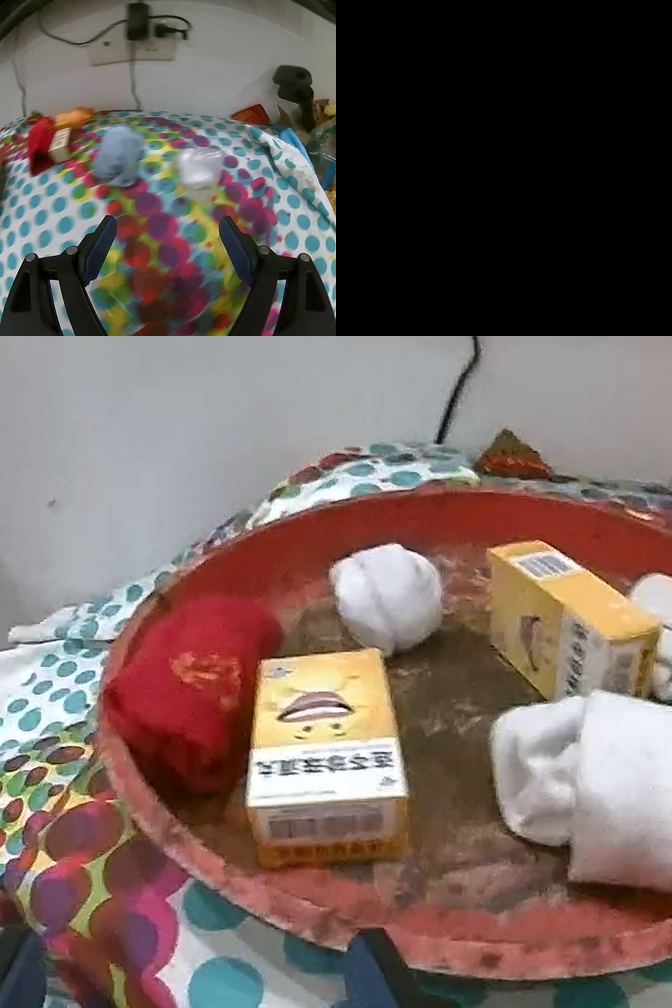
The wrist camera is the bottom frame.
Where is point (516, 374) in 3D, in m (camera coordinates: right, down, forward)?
(0.168, -0.259, 0.492)

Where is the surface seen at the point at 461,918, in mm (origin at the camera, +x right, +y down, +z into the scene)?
(42, 75, 186)

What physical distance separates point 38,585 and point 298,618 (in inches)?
22.05

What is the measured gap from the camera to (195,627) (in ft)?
0.834

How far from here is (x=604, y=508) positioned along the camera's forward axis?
35.8 centimetres

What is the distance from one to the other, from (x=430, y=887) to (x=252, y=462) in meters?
0.505

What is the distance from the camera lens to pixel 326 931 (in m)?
0.146

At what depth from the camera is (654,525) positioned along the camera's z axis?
13.15 inches

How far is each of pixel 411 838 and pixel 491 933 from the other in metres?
0.048

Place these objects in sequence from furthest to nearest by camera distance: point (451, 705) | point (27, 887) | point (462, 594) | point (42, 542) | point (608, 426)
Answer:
1. point (42, 542)
2. point (608, 426)
3. point (462, 594)
4. point (451, 705)
5. point (27, 887)

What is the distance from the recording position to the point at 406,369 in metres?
0.515

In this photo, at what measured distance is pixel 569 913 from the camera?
0.182 meters

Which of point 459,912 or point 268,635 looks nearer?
point 459,912

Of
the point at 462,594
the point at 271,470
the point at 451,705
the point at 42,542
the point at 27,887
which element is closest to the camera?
the point at 27,887

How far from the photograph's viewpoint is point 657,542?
33.2 centimetres

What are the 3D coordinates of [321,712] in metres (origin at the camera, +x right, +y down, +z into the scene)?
(-0.005, 0.015, 0.229)

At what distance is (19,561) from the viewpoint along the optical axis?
2.455 feet

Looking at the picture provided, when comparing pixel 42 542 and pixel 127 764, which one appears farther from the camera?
pixel 42 542

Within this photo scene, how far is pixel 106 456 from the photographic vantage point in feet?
2.080

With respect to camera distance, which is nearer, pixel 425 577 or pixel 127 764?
pixel 127 764

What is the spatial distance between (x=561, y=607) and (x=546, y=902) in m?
0.113

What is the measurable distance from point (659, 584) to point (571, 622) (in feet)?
0.291

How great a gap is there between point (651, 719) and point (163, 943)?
0.568ft
